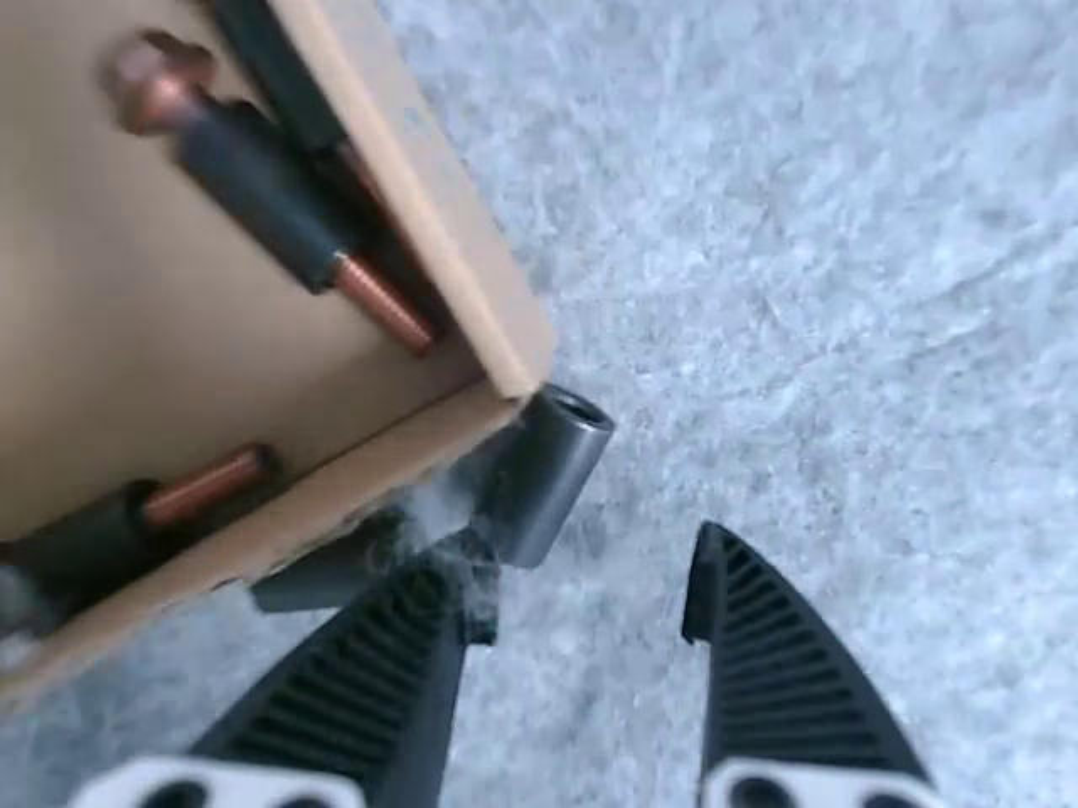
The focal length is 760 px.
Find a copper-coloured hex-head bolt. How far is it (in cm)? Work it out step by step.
Position in the image: (155, 79)
Endpoints: (133, 132), (173, 38)
Span in the image = √((173 - 133)² + (132 - 38)²) = 102 px
Actual span ≈ 1.9 cm
Distance from the camera = focal length × actual span / span in the image = 760 × 1.9 / 102 = 14.2 cm
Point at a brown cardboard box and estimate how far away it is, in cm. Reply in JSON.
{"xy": [162, 345], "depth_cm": 16.6}
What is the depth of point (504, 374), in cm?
10.7
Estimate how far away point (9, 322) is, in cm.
16.9
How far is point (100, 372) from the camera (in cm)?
16.9
